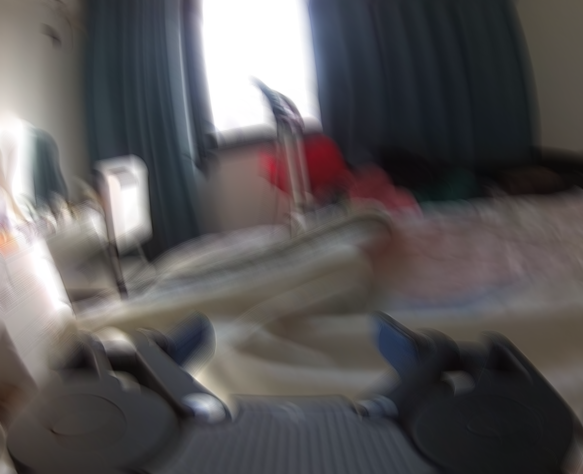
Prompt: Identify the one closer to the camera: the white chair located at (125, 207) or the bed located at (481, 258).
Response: bed

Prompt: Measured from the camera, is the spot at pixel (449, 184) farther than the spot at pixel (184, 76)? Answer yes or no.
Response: No

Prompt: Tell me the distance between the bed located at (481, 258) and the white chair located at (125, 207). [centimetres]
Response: 132.8

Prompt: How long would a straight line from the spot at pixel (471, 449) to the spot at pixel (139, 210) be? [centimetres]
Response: 149.3

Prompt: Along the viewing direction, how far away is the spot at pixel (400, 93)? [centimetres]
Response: 150.1

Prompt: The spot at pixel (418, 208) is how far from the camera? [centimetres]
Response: 120.2

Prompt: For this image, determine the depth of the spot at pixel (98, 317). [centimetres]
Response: 33.1

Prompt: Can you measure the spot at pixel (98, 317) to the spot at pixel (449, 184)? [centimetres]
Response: 134.7

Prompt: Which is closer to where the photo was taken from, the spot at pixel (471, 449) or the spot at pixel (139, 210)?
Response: spot at pixel (471, 449)

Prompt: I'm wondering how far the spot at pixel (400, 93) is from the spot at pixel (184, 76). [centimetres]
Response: 133.7

